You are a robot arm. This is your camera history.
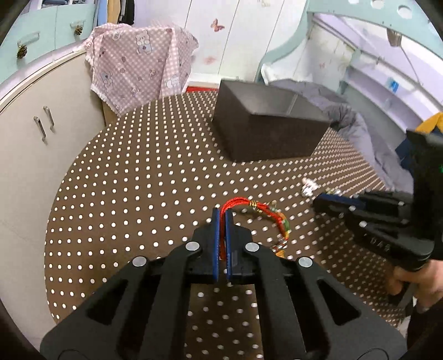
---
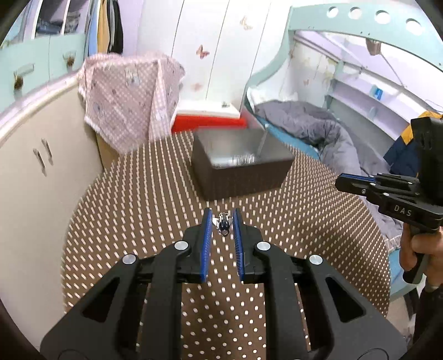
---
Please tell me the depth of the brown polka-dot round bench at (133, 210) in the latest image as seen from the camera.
Around 0.198 m
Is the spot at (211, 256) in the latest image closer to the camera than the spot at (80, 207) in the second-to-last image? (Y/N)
N
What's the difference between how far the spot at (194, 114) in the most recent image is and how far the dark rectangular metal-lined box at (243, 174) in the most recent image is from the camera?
Around 1.124 m
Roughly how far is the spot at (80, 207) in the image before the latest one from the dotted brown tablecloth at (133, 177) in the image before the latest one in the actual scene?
Around 0.063 m
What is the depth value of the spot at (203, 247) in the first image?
Around 0.079 m
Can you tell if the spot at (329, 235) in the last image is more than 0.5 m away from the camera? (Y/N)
N
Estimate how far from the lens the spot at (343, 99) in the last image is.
Around 1.511 m
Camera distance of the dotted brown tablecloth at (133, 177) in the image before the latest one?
Around 0.151 m
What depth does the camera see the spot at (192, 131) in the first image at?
Around 0.217 m
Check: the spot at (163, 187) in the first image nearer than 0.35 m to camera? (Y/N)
Y
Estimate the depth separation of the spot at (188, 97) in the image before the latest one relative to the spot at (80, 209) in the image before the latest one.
Around 0.173 m
